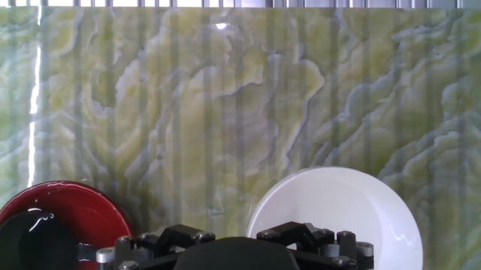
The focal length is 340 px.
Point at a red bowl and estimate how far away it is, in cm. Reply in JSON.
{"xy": [89, 214], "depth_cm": 40.7}
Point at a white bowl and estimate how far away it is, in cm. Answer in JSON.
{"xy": [333, 197], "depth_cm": 40.9}
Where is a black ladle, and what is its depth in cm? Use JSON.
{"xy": [40, 247], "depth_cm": 39.2}
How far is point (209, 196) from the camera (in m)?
0.426
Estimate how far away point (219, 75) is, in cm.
42.7
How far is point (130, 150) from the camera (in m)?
0.424
